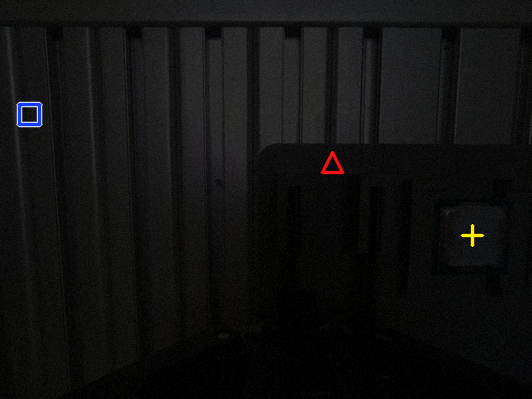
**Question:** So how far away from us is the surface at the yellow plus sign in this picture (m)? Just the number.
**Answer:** 0.154

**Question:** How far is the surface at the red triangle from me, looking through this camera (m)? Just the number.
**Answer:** 0.160

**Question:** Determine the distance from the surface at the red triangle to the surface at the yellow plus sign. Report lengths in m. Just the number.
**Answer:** 0.074

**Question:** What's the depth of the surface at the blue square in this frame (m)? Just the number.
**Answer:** 0.167

